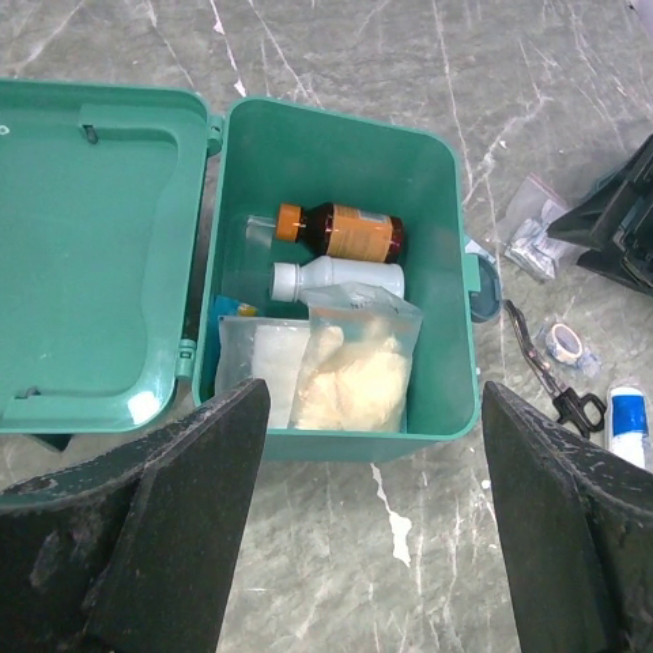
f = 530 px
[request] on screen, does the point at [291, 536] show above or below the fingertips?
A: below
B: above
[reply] A
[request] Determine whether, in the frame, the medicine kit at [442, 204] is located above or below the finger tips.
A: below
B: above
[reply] B
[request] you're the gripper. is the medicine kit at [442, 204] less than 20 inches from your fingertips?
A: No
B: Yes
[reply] B
